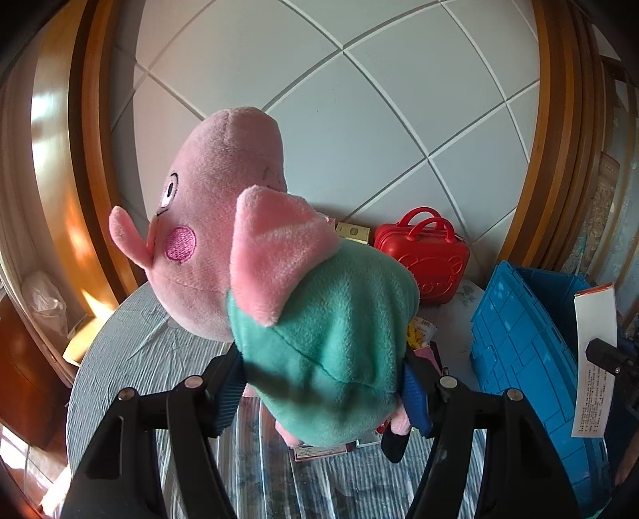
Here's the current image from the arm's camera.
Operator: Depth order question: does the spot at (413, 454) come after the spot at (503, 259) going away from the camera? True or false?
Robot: False.
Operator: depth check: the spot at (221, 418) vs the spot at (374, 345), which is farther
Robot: spot at (374, 345)
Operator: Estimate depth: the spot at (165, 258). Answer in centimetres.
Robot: 9.3
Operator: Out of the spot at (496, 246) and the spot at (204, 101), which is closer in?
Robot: spot at (204, 101)
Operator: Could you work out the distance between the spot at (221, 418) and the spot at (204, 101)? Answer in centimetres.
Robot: 77.4
